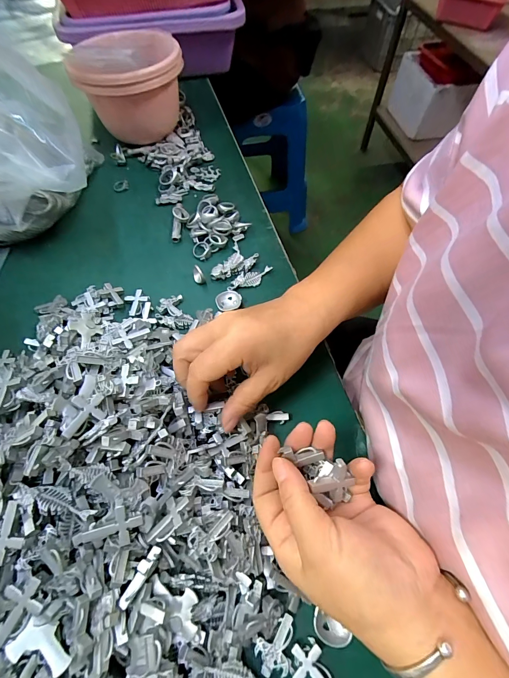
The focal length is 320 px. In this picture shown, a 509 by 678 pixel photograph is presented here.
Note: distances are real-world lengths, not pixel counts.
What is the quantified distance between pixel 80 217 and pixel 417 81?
137.6 centimetres

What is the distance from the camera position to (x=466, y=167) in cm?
18.7

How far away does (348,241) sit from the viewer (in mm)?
315

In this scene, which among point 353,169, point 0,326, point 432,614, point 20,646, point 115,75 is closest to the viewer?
point 432,614

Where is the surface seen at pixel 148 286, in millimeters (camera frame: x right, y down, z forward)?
(-121, -60, 368)

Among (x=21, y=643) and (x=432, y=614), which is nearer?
(x=432, y=614)

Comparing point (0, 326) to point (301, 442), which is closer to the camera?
point (301, 442)

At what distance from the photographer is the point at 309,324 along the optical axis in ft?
0.825

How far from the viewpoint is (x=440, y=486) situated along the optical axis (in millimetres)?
188

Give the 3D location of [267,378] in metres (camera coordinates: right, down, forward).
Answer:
(0.010, 0.030, 0.246)

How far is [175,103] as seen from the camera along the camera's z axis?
47.7 cm

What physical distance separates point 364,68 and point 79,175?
2.060m

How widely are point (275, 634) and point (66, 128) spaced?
1.648 feet

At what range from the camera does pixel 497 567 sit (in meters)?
0.151

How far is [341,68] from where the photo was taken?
170.0 cm

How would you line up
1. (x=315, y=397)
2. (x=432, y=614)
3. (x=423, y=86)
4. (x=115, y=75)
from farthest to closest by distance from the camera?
1. (x=423, y=86)
2. (x=115, y=75)
3. (x=315, y=397)
4. (x=432, y=614)

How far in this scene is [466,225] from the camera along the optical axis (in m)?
0.195

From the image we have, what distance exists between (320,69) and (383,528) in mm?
2124

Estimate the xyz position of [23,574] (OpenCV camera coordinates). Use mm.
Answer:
(-142, 145, 198)

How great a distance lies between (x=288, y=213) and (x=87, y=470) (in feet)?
4.087

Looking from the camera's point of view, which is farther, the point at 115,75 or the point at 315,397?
the point at 115,75

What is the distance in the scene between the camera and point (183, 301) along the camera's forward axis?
1.169 feet

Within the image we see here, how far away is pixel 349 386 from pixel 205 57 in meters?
0.586
